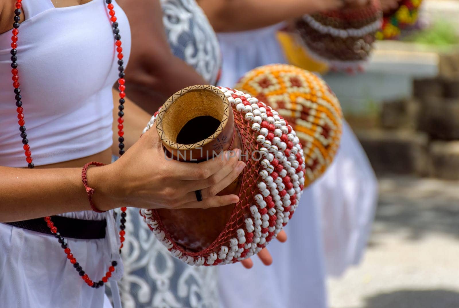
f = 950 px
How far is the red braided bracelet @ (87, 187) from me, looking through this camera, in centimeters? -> I'd estimate 118.5 cm.
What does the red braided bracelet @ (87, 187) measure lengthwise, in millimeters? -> I'd guess 60 mm.
